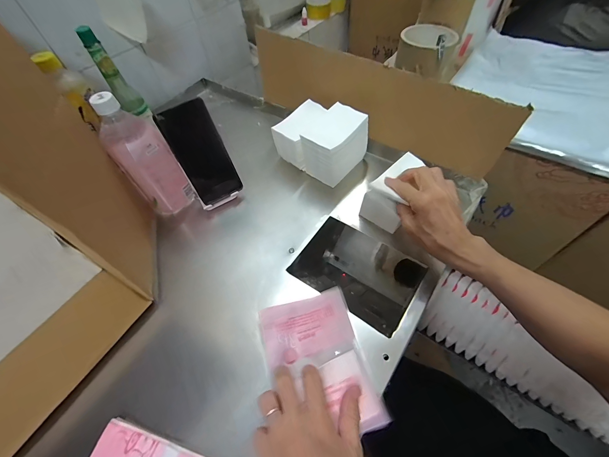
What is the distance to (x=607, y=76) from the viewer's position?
0.500m

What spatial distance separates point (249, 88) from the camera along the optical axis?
31.33 inches

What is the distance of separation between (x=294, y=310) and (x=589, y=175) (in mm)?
515

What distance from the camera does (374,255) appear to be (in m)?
0.555

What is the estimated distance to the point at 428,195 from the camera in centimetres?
33.8

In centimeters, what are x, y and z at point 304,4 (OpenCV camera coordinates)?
(0.0, -82.7, 99.5)

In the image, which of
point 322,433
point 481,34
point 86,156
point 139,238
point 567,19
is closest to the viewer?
point 322,433

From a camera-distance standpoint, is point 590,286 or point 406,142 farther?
point 590,286

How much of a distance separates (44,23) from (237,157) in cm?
37.3

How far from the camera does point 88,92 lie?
447 millimetres

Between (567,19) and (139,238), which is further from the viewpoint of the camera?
(567,19)

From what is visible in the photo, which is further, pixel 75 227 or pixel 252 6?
pixel 252 6

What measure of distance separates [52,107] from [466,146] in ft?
1.826

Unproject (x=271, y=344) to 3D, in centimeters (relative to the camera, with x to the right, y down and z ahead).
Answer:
(-4.2, 14.9, 34.9)

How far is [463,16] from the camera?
51.5cm

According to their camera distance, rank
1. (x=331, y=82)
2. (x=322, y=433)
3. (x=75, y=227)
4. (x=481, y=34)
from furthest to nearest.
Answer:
(x=481, y=34)
(x=331, y=82)
(x=75, y=227)
(x=322, y=433)

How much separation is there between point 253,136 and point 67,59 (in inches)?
13.90

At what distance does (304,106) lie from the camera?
1.702 ft

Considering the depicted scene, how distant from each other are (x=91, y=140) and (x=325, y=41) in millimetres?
986

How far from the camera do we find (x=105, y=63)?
41.5 centimetres

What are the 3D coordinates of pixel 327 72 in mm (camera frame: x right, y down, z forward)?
(40, -271, 468)

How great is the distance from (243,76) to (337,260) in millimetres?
593

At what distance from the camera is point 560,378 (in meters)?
0.375
